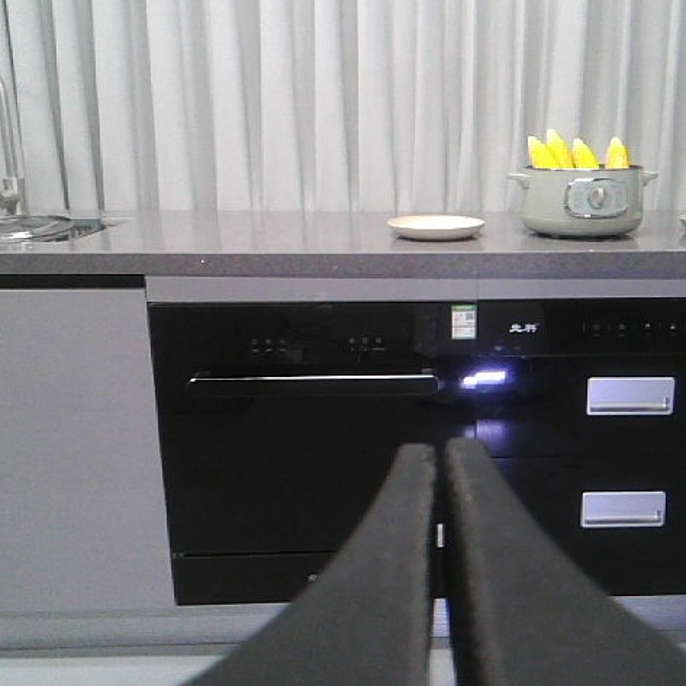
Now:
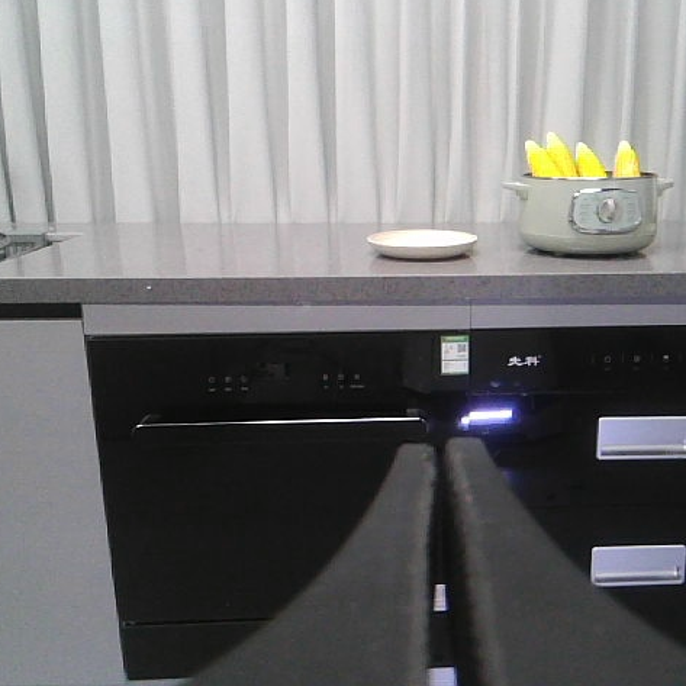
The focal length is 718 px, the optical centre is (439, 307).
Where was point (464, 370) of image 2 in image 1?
[472, 335]
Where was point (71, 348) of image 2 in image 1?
[135, 314]
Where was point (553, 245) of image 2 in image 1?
[550, 228]
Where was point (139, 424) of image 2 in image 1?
[193, 378]
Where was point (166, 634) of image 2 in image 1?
[211, 564]
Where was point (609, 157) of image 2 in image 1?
[603, 151]
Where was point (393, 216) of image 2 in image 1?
[409, 205]
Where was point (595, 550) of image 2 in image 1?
[585, 495]
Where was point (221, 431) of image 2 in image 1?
[262, 386]
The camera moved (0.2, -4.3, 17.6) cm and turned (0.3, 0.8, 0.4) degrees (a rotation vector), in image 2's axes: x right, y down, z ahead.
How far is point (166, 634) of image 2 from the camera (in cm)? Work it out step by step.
Match in image 1: (211, 564)
Lens distortion: small
With the camera's turn undone = (211, 564) rotated by (-0.3, -0.8, -0.4) degrees = (201, 571)
Parallax in y = 571 - 634 = -63 px
Pixels from centre = 571 - 307 = 264 px
Depth = (focal length · move down - pixels from centre · move ahead) / parallax = (718 · (-4.3) - 264 · 17.6) / (-63) = (-3087.4 - 4646.4) / (-63) = -7733.8 / (-63) = 122.8 cm
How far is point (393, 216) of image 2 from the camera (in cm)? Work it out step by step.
Match in image 1: (409, 205)
Lens distortion: small
With the camera's turn undone = (409, 205) rotated by (-0.3, -0.8, -0.4) degrees = (398, 209)
Parallax in y = 209 - 216 = -7 px, too small to triangulate
Estimated depth ≈ 170.1 cm
